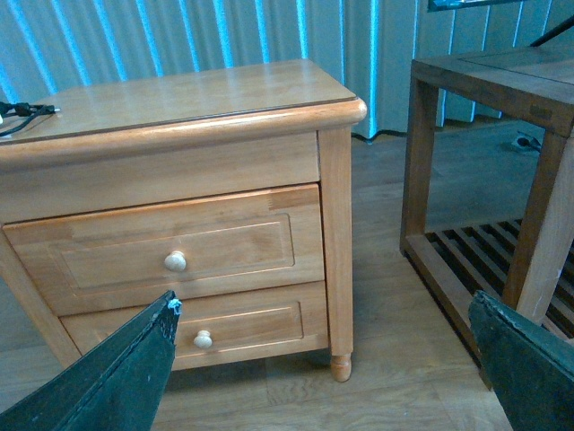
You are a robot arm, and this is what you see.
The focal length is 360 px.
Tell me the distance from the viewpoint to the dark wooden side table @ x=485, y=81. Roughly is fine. 0.48 metres.
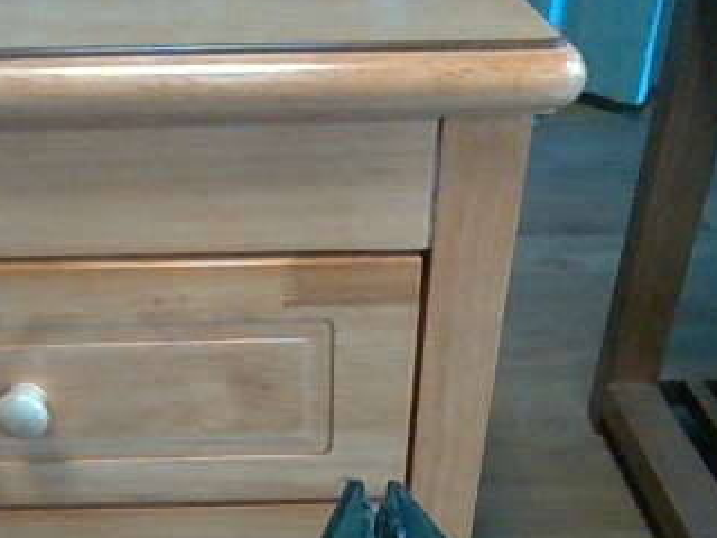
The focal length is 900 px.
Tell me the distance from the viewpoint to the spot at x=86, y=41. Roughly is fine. 0.34 metres.
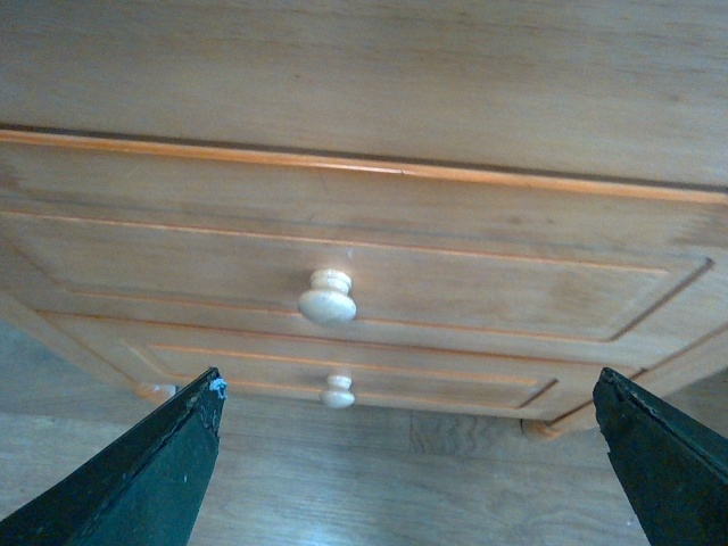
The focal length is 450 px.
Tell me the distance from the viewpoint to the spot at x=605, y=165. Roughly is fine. 0.13 metres.
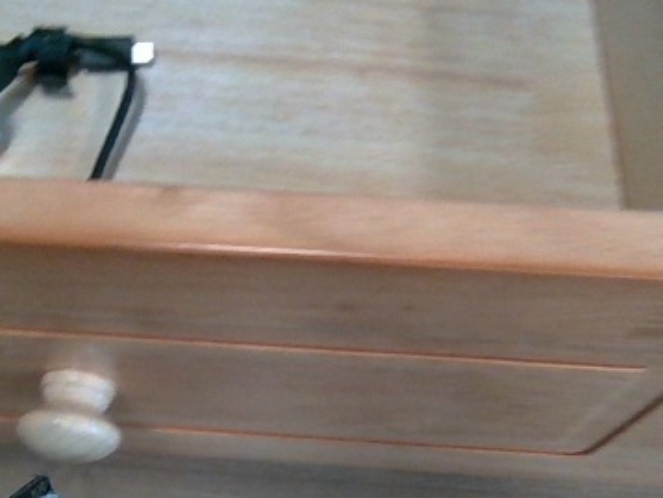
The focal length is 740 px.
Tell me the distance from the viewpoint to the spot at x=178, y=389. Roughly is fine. 0.19 metres.
